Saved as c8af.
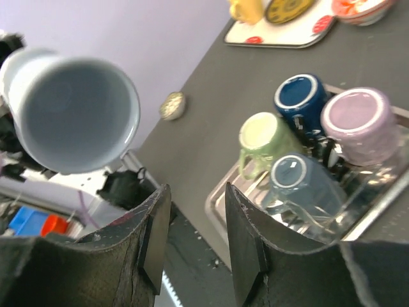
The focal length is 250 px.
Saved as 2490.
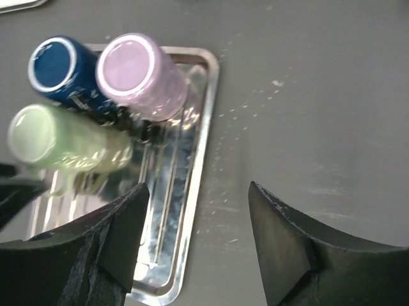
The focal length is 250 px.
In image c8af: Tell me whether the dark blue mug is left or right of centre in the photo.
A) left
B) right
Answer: B
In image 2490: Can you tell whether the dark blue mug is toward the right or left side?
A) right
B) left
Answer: B
